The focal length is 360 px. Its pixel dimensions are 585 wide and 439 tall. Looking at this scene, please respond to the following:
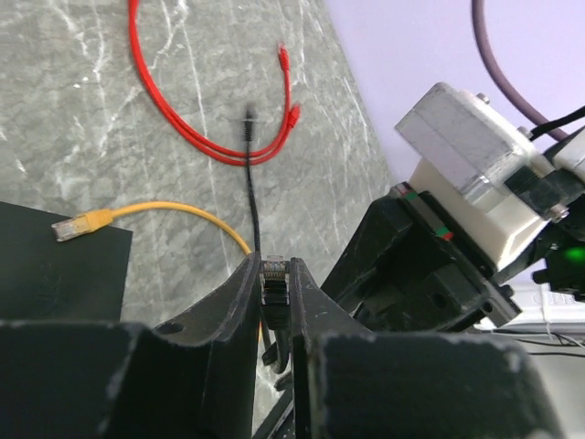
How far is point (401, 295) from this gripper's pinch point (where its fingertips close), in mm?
72

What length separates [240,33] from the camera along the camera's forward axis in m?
0.465

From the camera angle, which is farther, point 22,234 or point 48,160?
point 48,160

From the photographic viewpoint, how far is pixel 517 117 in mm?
617

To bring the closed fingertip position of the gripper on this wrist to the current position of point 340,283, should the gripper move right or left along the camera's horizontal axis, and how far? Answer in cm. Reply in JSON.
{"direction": "right", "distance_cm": 3.2}

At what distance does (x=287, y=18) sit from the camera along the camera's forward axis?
55.7cm

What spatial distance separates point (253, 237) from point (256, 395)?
0.167 meters

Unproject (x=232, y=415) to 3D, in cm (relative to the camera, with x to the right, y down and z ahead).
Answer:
(-1.2, 4.0, 7.4)

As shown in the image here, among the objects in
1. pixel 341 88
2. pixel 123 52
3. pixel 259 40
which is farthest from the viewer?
pixel 341 88

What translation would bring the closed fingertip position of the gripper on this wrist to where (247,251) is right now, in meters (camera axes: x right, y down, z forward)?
(-0.042, 0.014, 0.242)

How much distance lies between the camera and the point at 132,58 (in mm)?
336

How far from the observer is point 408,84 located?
69.0 cm

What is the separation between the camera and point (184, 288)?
330 millimetres

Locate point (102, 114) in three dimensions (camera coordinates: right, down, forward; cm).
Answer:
(-16.1, -9.2, 30.4)

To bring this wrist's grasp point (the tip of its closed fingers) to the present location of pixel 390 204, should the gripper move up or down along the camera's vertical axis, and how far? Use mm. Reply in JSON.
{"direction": "up", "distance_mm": 26}

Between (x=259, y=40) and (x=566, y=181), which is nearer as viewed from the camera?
(x=566, y=181)

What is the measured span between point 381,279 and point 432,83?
0.596 metres

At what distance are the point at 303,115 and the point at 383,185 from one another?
246 millimetres

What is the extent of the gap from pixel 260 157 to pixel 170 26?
0.560 feet

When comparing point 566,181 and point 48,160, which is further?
point 48,160

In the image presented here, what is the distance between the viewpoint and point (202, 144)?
0.374 metres

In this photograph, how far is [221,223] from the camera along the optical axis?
372mm

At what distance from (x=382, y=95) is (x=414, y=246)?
629mm

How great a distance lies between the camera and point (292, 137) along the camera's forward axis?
50.3 cm

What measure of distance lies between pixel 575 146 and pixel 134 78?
1.127 feet

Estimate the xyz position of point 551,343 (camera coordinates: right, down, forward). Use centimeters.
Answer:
(53.0, 24.7, 72.0)

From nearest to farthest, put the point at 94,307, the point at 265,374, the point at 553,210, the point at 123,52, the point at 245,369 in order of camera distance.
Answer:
the point at 245,369
the point at 553,210
the point at 94,307
the point at 123,52
the point at 265,374
